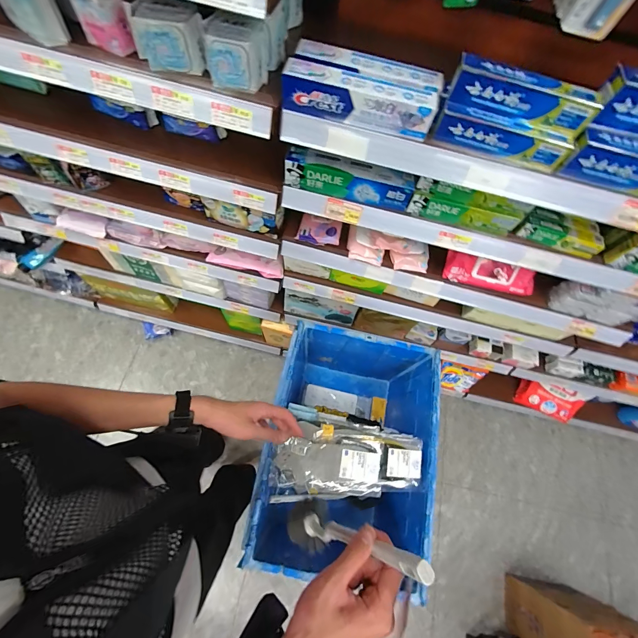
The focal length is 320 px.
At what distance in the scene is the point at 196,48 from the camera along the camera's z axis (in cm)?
45.9

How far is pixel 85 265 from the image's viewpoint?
116.9cm

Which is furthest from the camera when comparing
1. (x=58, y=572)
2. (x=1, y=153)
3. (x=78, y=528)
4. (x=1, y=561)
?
(x=1, y=153)

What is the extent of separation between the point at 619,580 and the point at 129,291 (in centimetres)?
243.3

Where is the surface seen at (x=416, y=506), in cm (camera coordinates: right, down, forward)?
(24.3, 46.8, 78.9)

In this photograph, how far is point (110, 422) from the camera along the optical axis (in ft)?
1.491

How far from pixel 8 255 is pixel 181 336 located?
71.3cm

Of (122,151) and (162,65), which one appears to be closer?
(162,65)

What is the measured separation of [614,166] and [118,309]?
5.518ft

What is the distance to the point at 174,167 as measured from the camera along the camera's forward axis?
618 millimetres

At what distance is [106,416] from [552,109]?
2.413ft

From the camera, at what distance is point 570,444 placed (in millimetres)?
1566

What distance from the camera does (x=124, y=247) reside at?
0.969 meters

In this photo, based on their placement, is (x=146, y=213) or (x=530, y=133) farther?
(x=146, y=213)

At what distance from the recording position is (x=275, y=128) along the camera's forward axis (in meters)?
0.487

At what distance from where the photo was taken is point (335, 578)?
319mm

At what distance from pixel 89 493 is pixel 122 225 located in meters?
0.821

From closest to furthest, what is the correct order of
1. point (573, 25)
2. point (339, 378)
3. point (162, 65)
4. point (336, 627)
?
point (336, 627)
point (573, 25)
point (162, 65)
point (339, 378)

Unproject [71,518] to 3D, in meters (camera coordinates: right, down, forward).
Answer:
(-0.215, 0.173, 0.274)

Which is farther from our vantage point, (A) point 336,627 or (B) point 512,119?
(B) point 512,119

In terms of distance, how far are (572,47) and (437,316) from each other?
0.617m

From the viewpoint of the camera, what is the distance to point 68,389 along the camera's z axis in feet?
1.416

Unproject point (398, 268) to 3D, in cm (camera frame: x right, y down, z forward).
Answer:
(19.2, -12.1, 75.8)
